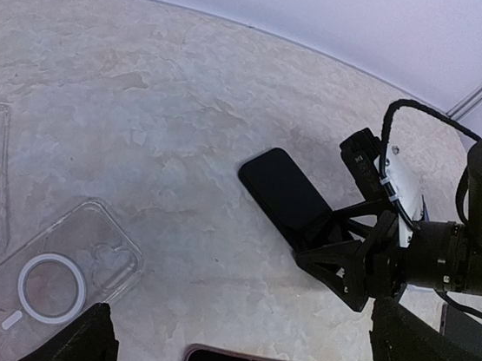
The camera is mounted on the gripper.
is the phone at 460,329 more right than the gripper fingers
yes

Estimate how much forward motion is left before the fingertips draw level with the phone at 460,329. Answer in a sentence.
In the gripper's forward direction, the gap from the tips to the phone at 460,329 measures 0.123 m.

